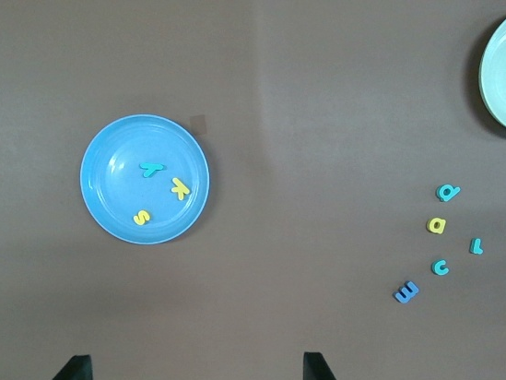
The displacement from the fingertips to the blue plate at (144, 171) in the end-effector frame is 11.3 cm to the left, 11.2 cm up and 41.0 cm forward.
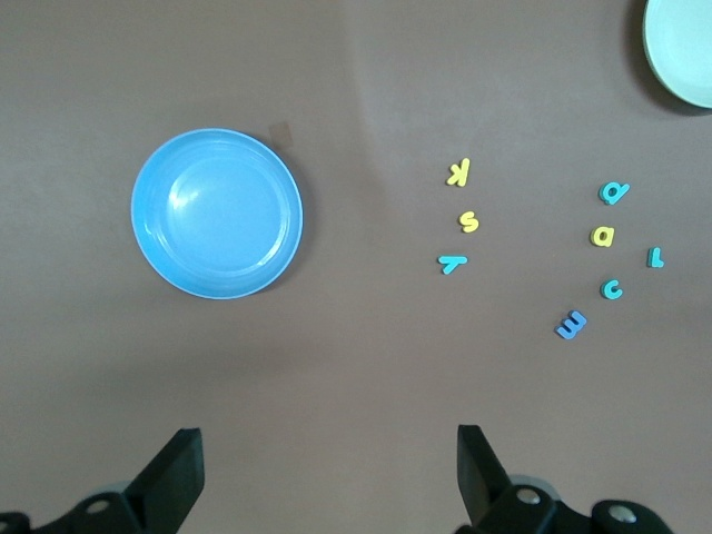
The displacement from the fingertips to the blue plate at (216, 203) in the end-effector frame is 16.2 cm to the left, 11.3 cm up and 36.3 cm forward.
